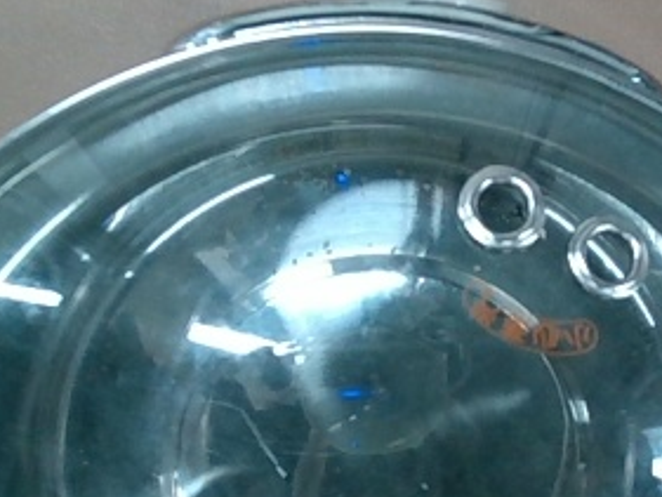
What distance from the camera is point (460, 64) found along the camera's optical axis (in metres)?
0.17

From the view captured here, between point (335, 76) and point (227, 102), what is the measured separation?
0.02m

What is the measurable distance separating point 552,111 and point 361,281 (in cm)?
5.1

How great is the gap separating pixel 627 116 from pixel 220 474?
4.34 inches

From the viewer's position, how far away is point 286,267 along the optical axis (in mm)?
189

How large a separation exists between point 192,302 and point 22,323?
33mm

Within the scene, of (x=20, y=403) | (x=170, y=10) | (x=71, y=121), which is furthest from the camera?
(x=170, y=10)

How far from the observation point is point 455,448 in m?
0.19

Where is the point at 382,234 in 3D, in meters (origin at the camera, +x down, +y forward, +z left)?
(-0.003, 0.187, -0.011)

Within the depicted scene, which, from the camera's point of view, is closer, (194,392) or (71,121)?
(71,121)

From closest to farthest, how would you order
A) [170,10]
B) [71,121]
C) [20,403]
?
[71,121] < [20,403] < [170,10]

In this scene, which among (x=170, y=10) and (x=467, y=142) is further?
(x=170, y=10)

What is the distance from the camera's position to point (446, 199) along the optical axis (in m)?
0.18

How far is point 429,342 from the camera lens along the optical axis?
0.19m

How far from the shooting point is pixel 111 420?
195mm

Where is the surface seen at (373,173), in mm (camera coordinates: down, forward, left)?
(-15, 183, -9)

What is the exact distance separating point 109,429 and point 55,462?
0.042ft

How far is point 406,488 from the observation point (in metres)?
0.19

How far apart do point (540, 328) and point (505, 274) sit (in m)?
0.01

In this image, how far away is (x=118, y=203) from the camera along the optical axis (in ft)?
0.60

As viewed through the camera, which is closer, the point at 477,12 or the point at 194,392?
the point at 477,12

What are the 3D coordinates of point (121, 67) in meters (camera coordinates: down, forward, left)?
(-0.057, 0.313, 0.066)

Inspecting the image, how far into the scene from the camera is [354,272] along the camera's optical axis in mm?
188
